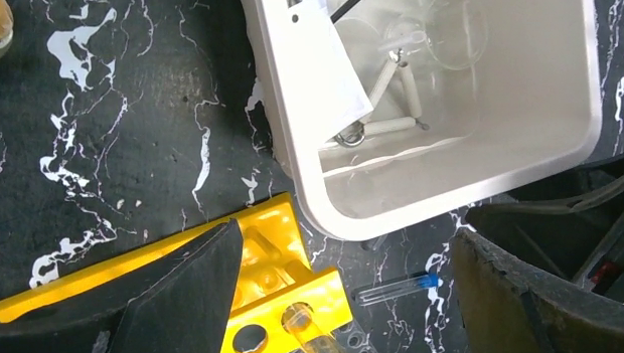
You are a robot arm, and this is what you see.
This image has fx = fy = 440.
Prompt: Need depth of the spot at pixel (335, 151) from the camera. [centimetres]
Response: 36.8 cm

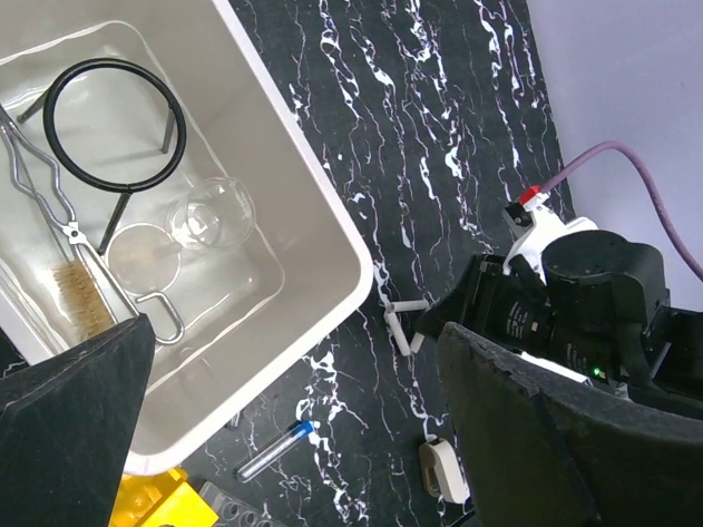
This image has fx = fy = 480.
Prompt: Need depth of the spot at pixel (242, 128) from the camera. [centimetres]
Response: 35.3 cm

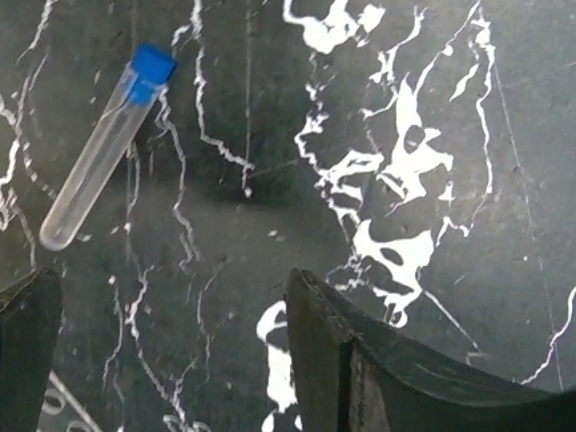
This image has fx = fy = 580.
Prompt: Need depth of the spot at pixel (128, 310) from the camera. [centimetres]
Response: 22.5 cm

